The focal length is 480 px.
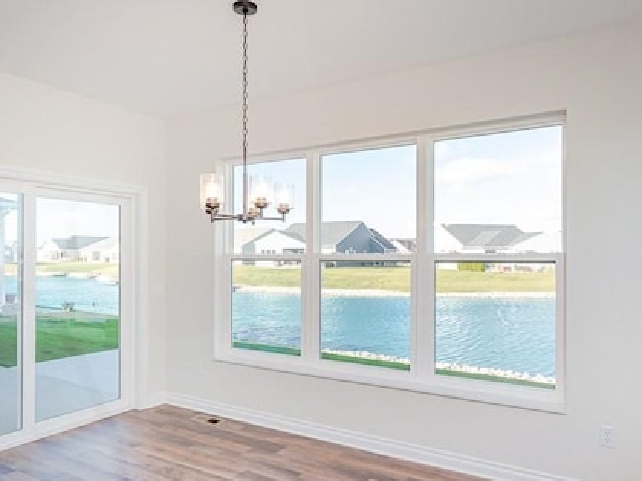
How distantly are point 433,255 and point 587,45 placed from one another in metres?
1.64

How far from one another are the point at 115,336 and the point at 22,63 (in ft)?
8.02

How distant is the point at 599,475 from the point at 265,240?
10.1 ft

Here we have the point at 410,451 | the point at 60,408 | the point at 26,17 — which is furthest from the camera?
the point at 60,408

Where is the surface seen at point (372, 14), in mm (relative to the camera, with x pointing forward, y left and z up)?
(2871, -298, 1307)

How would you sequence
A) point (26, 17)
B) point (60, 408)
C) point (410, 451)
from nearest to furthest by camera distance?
1. point (26, 17)
2. point (410, 451)
3. point (60, 408)

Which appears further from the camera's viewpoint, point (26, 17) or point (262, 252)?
point (262, 252)

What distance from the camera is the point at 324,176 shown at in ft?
13.8

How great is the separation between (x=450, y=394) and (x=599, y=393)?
3.04 ft

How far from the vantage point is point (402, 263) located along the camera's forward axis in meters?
3.76

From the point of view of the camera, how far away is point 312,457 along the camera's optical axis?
11.6 ft

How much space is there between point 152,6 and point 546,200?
2.71 metres

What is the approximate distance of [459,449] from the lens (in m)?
3.30

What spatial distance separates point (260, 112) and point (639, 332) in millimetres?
3296

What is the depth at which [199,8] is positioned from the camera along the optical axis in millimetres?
2802

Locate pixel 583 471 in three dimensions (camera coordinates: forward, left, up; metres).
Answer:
(2.90, -1.61, -1.42)

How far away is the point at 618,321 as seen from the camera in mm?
2857

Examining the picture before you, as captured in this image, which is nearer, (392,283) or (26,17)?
(26,17)

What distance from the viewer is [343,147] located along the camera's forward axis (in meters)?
4.04

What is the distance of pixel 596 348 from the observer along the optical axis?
114 inches

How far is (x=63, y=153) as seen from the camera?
13.5ft

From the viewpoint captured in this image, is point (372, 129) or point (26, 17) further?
point (372, 129)

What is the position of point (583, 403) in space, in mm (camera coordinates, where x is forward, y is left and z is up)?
(2922, -1615, -1010)
